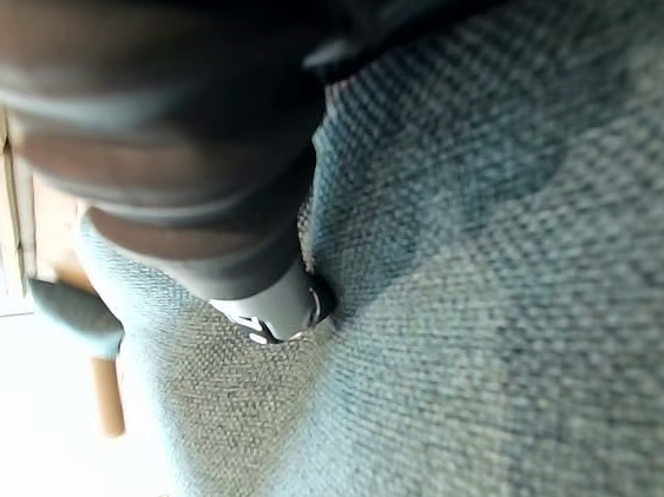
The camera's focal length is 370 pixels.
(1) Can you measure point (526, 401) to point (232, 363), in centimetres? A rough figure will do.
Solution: 9cm
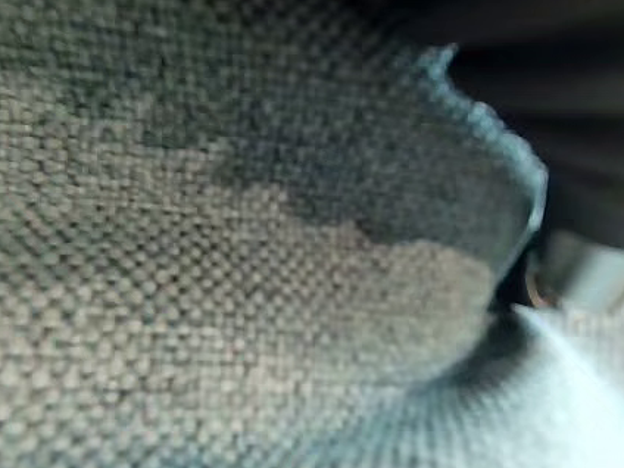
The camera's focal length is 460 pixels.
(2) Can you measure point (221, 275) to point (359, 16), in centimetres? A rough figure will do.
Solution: 5cm
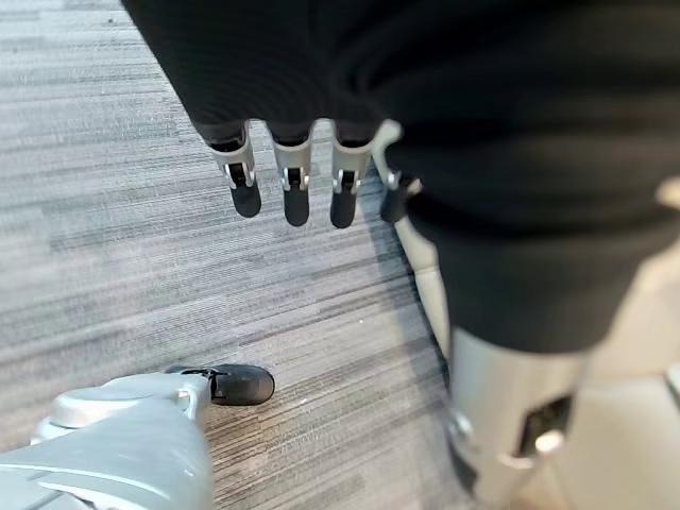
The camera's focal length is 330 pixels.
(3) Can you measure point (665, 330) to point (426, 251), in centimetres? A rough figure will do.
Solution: 41cm
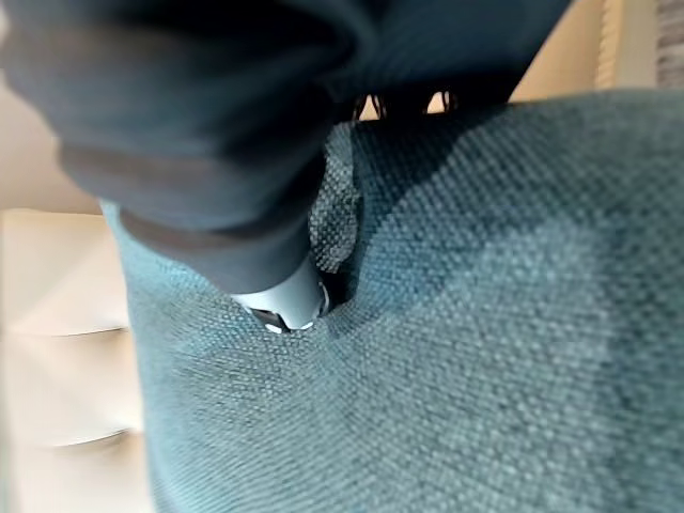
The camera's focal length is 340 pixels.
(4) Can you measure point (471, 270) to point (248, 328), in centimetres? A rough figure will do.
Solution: 9cm
